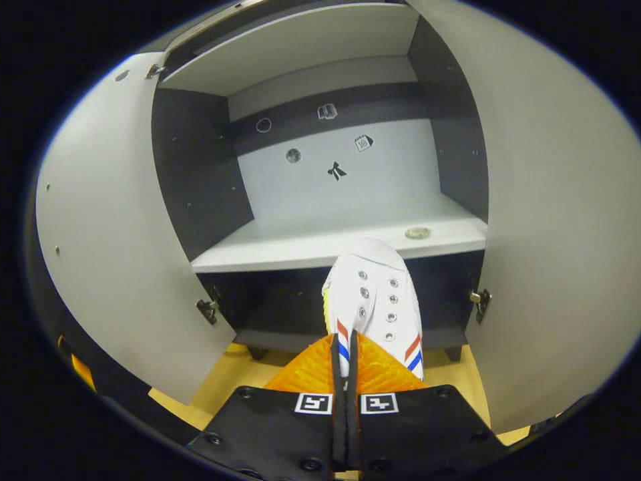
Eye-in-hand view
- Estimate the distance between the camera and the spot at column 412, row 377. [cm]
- 7.6 centimetres
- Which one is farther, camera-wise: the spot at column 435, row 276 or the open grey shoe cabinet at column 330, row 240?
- the spot at column 435, row 276
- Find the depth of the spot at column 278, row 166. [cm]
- 49.1 centimetres
